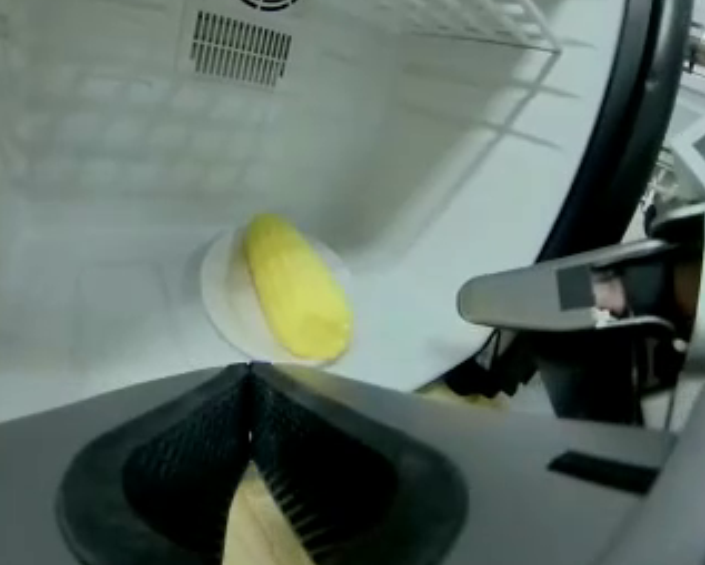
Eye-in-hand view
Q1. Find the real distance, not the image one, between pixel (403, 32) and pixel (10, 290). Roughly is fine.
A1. ~0.41m

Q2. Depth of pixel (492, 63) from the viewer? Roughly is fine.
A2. ~0.26m

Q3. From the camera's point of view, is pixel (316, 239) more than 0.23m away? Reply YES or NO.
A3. YES

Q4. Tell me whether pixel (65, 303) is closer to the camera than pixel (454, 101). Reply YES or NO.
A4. YES

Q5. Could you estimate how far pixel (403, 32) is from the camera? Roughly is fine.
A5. ~0.29m

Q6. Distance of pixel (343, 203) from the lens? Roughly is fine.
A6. ~0.38m

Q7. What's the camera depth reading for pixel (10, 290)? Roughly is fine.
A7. ~0.14m

